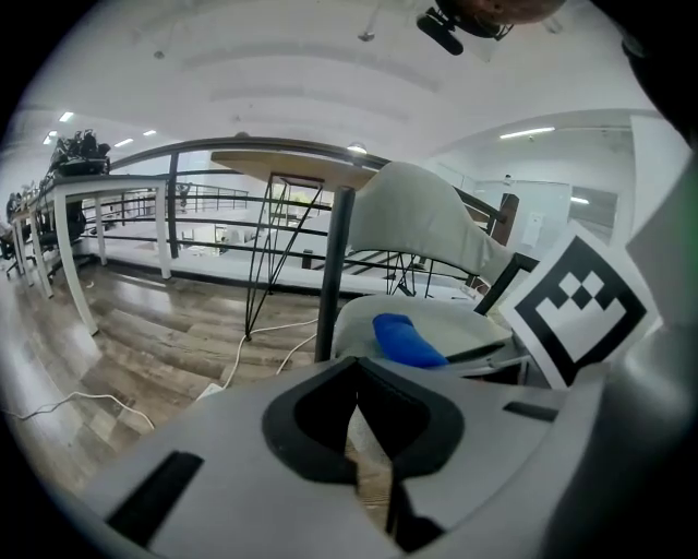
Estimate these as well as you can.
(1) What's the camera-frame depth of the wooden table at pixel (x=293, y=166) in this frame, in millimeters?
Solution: 428 millimeters.
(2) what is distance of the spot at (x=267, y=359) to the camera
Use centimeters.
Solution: 60.8 centimeters.
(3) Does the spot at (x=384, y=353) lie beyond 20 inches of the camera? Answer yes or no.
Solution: No.
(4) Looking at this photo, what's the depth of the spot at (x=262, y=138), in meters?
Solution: 0.776 meters.
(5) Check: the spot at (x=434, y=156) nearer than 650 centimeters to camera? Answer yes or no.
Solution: Yes.
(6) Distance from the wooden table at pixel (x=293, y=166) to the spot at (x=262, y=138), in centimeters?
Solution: 75.6 centimeters.
